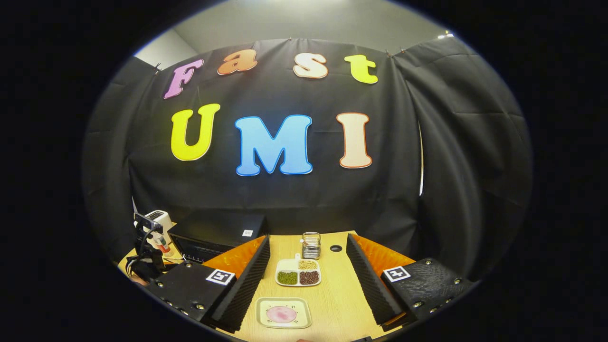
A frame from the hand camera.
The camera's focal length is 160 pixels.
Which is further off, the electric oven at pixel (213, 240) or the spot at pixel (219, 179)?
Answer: spot at pixel (219, 179)
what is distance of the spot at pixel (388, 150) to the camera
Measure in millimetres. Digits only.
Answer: 657
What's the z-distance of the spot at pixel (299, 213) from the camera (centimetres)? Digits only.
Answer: 68.1
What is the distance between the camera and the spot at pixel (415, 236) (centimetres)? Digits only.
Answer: 63.3
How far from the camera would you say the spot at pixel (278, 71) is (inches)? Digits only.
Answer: 22.3
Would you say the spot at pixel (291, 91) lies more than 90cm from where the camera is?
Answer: Nope
